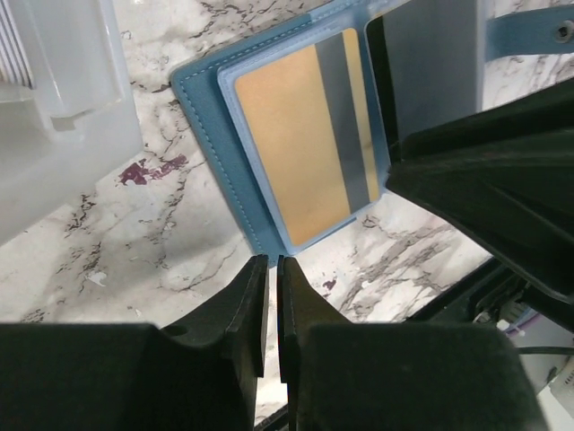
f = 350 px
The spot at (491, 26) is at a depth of 19 cm.
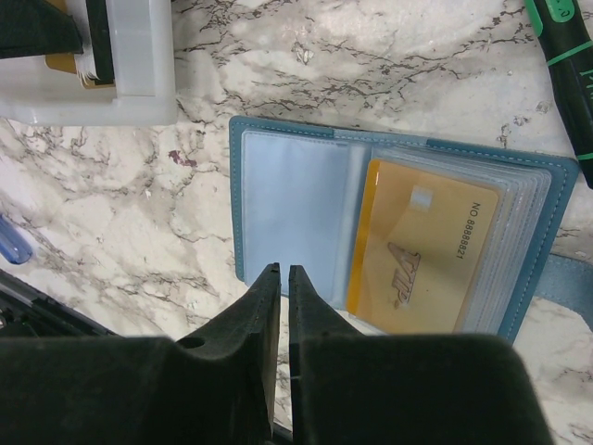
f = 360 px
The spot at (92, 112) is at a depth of 18 cm.
